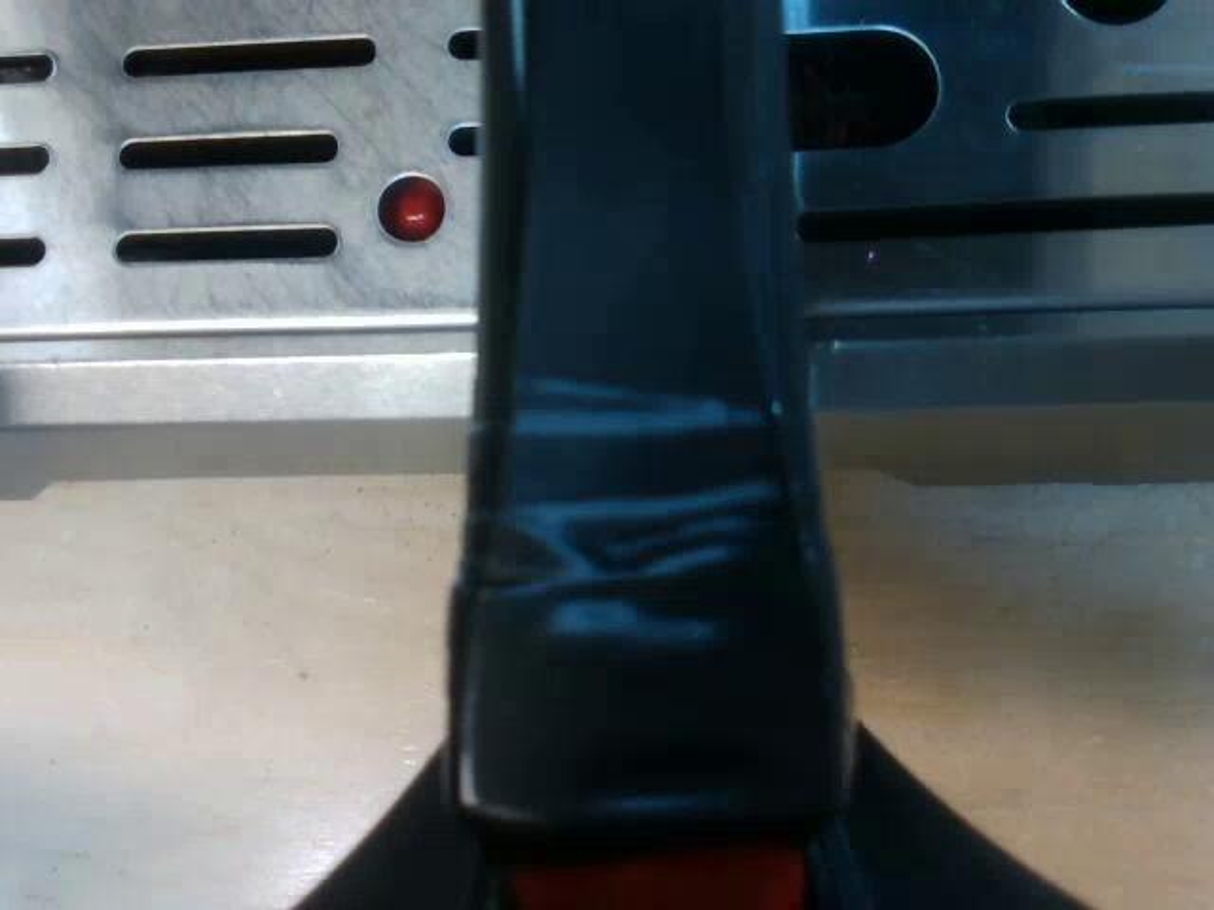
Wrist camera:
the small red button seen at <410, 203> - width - 1.0 centimeters
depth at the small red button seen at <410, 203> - 18.7 centimeters
